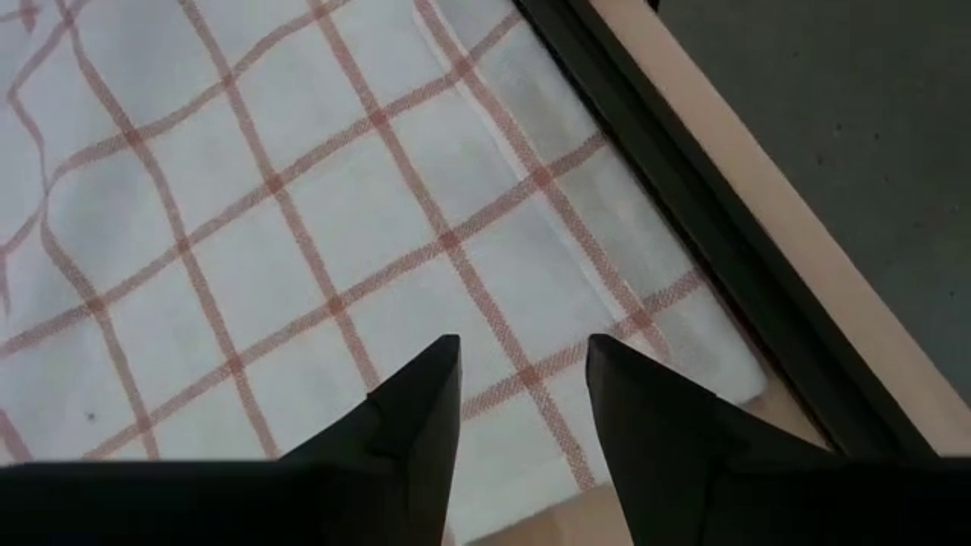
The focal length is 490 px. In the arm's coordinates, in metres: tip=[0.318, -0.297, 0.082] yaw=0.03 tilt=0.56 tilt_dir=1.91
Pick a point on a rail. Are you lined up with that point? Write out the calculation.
Rail: at (713, 228)
Spot straight below the gripper: (550, 359)
Offset right in the picture ≈ 0.062 m
Offset up in the picture ≈ 0.048 m
Picture right, in the arm's axes = (cos(yaw), sin(yaw)) = (cos(0.03), sin(0.03)) = (1.000, 0.030)
Picture up, in the arm's axes = (-sin(yaw), cos(yaw)) = (-0.030, 1.000)
Move = offset right × picture right + offset up × picture up = 0.062 × (1.000, 0.030) + 0.048 × (-0.030, 1.000) = (0.061, 0.050) m
Target = tip + move = (0.318, -0.297) + (0.061, 0.050) = (0.379, -0.247) m
Length of the move = √(0.061² + 0.050²) = 0.079 m
Lined up (within 0.02 m)? 0.079 ≥ 0.02, so no
